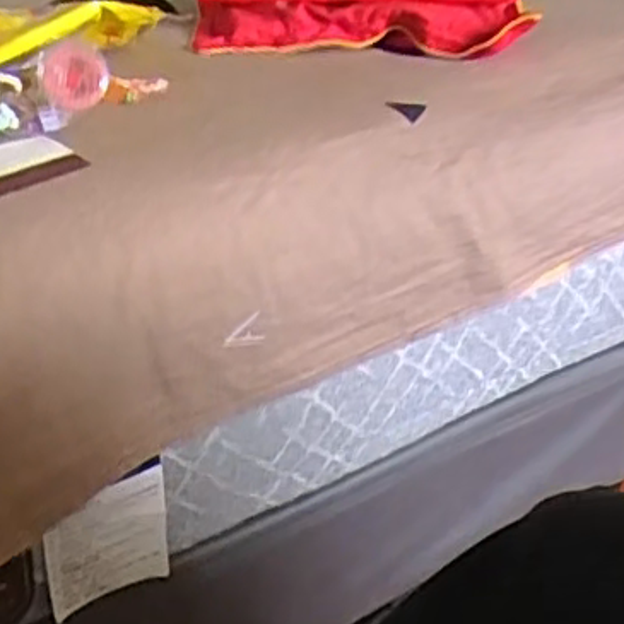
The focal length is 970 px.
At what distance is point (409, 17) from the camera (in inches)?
30.17

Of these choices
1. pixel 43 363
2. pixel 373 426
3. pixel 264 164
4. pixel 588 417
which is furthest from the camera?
pixel 588 417

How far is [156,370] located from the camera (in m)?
0.538

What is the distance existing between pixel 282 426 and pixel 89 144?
213 millimetres

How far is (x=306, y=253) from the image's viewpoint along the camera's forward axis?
0.588 meters

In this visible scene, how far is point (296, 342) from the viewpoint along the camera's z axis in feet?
1.984

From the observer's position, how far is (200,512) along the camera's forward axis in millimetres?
609

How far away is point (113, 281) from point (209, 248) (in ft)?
0.209

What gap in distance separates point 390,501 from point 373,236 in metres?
0.248

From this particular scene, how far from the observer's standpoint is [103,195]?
534 millimetres

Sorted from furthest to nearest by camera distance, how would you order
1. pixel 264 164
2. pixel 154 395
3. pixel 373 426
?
pixel 373 426 > pixel 264 164 > pixel 154 395

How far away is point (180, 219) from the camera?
0.548 metres

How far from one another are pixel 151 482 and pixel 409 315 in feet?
0.700

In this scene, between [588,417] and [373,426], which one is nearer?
[373,426]

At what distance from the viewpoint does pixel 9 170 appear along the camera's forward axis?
21.01 inches

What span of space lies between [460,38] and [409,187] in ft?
0.630

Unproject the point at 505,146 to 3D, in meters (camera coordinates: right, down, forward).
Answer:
(0.135, -0.116, 0.688)

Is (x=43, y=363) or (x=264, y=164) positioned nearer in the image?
(x=43, y=363)

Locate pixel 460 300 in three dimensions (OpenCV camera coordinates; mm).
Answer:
(105, -8, 687)

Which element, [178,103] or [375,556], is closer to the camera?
[178,103]

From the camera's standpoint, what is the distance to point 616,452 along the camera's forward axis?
926mm

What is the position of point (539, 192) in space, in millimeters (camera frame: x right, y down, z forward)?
(162, -85, 701)

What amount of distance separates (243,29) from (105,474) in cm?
39.2
